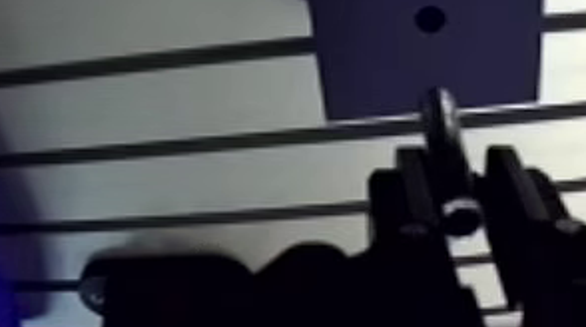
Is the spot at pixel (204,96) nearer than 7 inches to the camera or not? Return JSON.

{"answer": false}

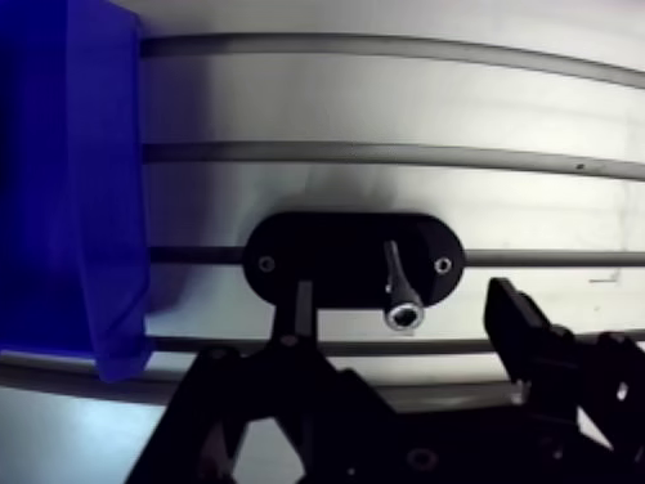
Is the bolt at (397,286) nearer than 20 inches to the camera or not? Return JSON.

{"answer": true}

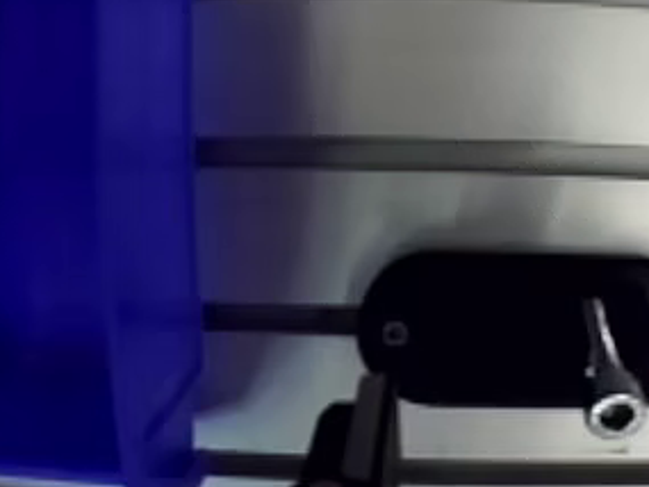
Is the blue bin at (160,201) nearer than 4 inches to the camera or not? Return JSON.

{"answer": false}

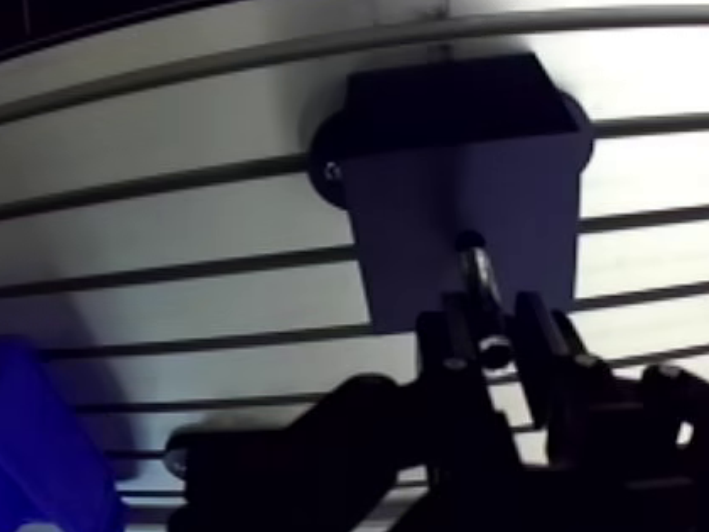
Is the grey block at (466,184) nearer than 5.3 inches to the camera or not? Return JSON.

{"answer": false}

